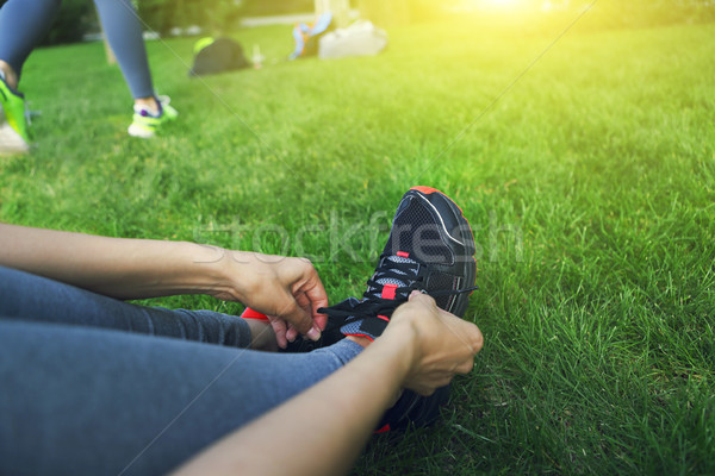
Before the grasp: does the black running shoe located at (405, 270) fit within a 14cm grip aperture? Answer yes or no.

Yes

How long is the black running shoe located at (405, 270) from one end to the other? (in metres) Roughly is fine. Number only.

0.25

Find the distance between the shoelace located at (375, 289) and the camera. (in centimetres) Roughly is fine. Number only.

61

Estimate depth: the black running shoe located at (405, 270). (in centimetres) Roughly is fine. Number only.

62

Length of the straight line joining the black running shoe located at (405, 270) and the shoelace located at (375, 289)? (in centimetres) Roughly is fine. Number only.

4

